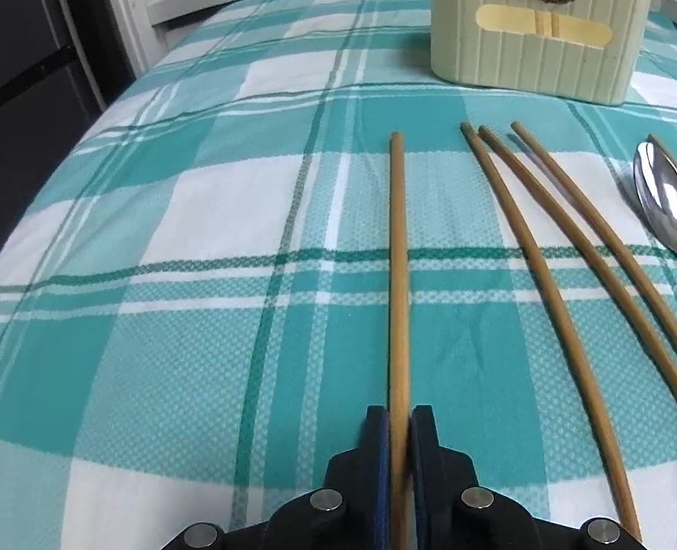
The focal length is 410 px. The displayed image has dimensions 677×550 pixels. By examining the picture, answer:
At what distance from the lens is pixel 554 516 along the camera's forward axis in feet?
0.297

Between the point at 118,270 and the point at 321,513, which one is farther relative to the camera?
the point at 118,270

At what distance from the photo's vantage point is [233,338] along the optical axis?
15.1 cm

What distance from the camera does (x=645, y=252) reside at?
14.6cm

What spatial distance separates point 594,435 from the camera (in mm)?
104

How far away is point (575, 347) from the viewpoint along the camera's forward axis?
0.123 m

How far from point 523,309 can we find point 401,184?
0.285 feet

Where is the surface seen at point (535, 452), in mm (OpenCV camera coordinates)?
(59, 54, 105)

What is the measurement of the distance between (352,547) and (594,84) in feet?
1.020

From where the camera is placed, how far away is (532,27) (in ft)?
0.706

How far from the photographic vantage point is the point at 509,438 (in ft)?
0.360

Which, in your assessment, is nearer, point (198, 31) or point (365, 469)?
point (365, 469)

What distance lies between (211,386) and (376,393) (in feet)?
0.198

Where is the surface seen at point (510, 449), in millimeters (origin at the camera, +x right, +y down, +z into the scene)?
(51, 53, 107)

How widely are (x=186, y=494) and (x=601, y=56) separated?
337 mm

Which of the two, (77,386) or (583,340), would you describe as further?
(77,386)

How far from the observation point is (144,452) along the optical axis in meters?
0.125
